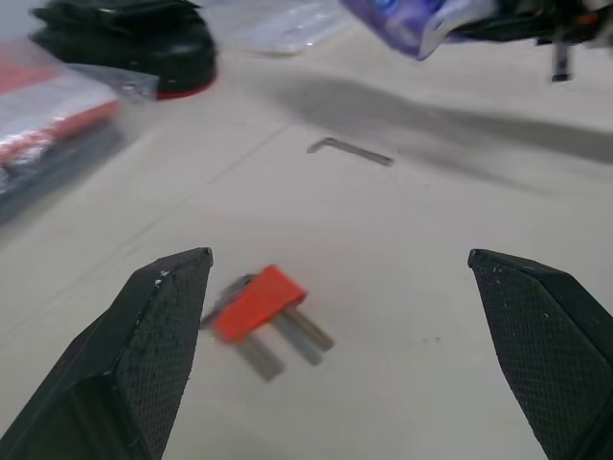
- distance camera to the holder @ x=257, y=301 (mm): 217
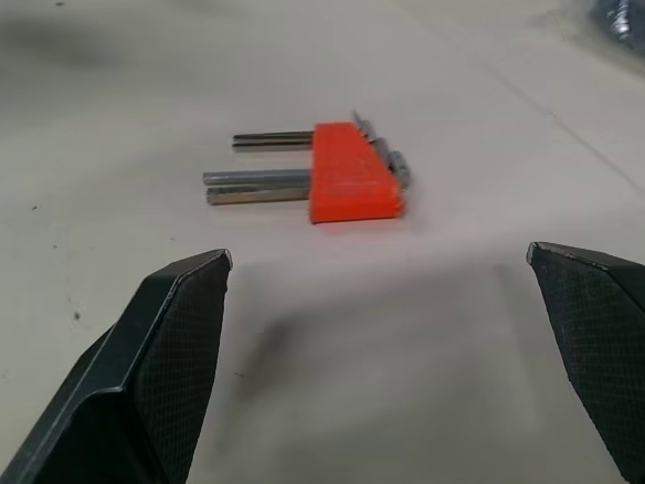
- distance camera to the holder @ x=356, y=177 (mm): 140
